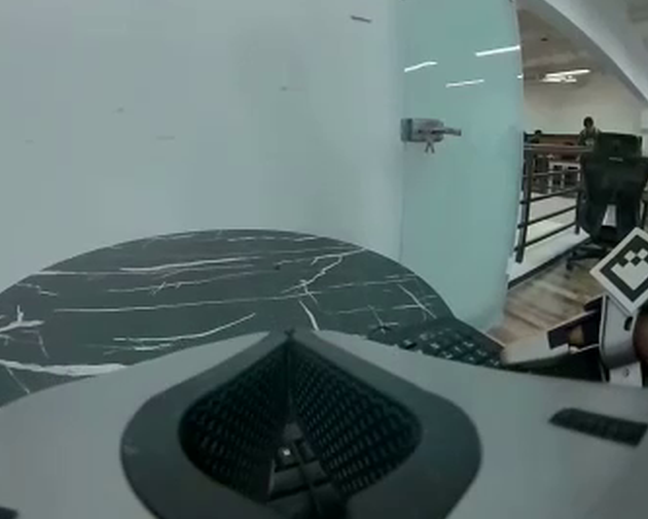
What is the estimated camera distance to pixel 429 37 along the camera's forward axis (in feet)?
2.96

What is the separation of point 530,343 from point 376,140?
85.8 cm

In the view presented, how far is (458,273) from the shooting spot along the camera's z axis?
123.7 centimetres

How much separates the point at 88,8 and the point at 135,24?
0.15 meters

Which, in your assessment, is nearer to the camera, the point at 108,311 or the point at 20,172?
the point at 108,311

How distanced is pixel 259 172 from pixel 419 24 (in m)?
0.84

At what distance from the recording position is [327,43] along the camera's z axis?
30.87 inches

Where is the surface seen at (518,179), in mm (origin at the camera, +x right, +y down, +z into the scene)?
(997, -359, 1340)

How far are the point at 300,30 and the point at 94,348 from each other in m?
0.96

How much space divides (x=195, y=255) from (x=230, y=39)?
62.2 cm

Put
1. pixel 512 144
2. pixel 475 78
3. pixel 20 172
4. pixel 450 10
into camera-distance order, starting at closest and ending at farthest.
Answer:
pixel 20 172, pixel 450 10, pixel 475 78, pixel 512 144

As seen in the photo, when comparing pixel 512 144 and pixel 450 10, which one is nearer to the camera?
pixel 450 10

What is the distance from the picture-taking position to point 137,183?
2.261 ft

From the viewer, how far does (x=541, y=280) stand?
2172 millimetres

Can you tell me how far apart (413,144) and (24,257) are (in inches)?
48.35

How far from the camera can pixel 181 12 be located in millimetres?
570

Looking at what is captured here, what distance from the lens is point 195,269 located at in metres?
0.58

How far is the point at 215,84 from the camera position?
68.9 cm

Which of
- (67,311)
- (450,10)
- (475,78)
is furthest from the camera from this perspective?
(475,78)

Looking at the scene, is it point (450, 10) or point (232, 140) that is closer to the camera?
point (232, 140)

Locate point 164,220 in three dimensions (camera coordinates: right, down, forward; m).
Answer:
(-0.451, -0.097, 0.756)

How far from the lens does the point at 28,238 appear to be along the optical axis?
591mm

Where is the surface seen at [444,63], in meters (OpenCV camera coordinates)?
(0.502, -0.744, 0.962)
